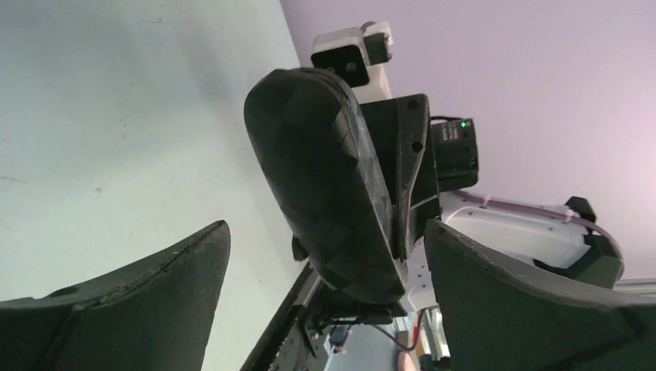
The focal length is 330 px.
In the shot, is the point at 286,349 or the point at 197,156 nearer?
the point at 197,156

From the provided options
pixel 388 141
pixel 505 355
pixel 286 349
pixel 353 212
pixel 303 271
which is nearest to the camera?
pixel 505 355

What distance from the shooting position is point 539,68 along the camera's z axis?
0.637m

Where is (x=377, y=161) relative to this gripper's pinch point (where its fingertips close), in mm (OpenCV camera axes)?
(27, -32, 31)

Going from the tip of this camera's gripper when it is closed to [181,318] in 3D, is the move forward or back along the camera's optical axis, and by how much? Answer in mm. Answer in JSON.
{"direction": "back", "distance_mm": 51}

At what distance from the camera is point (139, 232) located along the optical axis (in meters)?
0.301

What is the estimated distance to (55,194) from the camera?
24.4 centimetres

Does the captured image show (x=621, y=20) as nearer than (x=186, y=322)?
No

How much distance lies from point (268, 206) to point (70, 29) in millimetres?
306

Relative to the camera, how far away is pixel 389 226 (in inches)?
7.33

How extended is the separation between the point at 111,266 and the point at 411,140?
0.854 ft

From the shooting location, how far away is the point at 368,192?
0.540 feet

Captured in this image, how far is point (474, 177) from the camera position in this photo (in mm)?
327

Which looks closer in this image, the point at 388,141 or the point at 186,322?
the point at 186,322

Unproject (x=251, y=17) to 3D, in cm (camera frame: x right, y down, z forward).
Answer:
(-13.4, -28.8, 56.1)

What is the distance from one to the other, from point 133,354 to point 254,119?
0.376 feet

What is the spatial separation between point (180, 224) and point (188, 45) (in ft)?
0.730

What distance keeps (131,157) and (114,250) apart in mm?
86

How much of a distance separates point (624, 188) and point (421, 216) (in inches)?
26.31

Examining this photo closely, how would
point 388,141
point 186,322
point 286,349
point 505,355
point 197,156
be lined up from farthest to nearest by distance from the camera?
point 286,349 > point 197,156 > point 388,141 > point 186,322 > point 505,355

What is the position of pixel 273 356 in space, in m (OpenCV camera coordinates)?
(-0.075, 0.227, 0.441)

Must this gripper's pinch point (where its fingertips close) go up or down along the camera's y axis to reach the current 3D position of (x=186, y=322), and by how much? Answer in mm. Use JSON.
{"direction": "down", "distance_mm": 24}

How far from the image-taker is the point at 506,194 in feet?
2.433

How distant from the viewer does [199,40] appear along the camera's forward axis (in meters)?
0.427

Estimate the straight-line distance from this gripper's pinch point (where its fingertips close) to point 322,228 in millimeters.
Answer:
33

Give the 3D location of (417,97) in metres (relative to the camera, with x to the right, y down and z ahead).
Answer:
(0.064, -0.065, 0.242)

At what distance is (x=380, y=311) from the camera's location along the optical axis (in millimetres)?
531
